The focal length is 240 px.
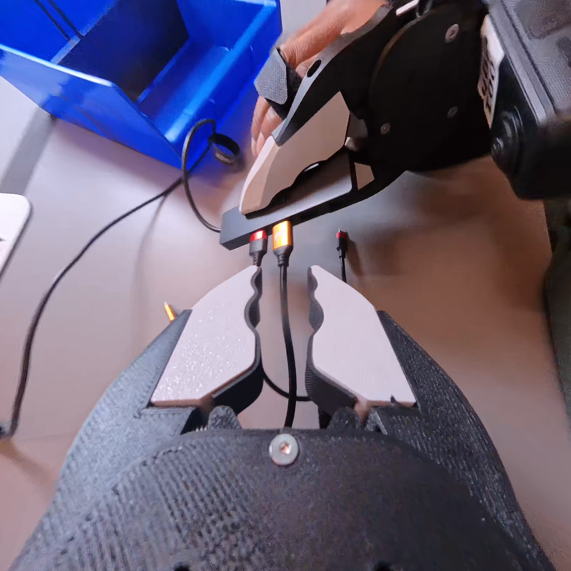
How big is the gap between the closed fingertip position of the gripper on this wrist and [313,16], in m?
0.395

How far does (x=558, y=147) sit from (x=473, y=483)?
10.1 centimetres

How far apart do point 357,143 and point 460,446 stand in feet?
0.563

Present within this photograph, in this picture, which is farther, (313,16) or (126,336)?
(313,16)

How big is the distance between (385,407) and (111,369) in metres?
0.250

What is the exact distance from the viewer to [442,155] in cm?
22.6

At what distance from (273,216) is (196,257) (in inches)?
4.61

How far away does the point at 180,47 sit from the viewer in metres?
0.330

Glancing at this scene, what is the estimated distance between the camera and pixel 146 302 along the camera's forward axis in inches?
9.28

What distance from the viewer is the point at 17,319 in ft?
0.816

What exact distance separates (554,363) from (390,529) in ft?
0.749

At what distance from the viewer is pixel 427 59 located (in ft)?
0.377

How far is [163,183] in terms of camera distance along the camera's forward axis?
275 mm

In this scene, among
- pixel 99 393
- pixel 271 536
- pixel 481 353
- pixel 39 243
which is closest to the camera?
pixel 271 536

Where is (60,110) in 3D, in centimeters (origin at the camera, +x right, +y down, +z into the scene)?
(-27.7, -21.6, 29.6)

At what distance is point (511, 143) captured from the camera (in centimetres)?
9.1

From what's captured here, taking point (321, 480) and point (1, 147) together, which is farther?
point (1, 147)

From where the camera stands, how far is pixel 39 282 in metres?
0.258

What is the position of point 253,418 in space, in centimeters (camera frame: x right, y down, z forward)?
(-2.6, 10.8, 19.4)

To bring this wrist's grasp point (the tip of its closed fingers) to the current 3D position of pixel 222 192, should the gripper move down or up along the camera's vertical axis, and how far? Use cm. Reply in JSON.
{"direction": "up", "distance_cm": 9.3}

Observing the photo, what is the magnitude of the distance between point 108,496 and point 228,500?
22 mm

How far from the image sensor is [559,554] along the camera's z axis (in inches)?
5.84

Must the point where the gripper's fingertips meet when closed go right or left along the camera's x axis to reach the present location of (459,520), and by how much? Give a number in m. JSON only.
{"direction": "right", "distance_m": 0.030}

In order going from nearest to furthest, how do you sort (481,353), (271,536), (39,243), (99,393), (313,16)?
(271,536)
(481,353)
(99,393)
(39,243)
(313,16)

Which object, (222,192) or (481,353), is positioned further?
(222,192)

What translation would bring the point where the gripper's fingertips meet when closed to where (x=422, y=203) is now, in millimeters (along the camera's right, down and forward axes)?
(130, -69, 82)

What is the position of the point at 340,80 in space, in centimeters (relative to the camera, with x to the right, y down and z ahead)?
(2.7, -10.0, 11.7)
